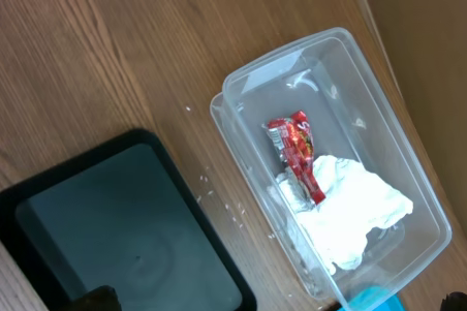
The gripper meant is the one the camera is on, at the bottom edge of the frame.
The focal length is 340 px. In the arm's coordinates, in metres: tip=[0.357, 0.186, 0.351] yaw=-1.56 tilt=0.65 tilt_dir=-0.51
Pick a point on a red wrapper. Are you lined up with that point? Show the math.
Red wrapper: pixel (288, 129)
Going straight down, the gripper lands at: (180, 238)
Error right in the picture ≈ 0.136 m
Error up in the picture ≈ 0.149 m
Picture right, in the arm's axes = (cos(yaw), sin(yaw)) = (cos(-1.56), sin(-1.56)) = (0.011, -1.000)
Picture up, in the arm's axes = (-sin(yaw), cos(yaw)) = (1.000, 0.011)
Move = error right * picture right + error up * picture up = 0.136 * (0.011, -1.000) + 0.149 * (1.000, 0.011) = (0.150, -0.134) m
New position = tip + move = (0.357, 0.186) + (0.150, -0.134) = (0.507, 0.052) m
Distance to move = sqrt(0.150^2 + (-0.134)^2) = 0.201 m
Lined up (within 0.02 m)? 0.201 >= 0.02, so no
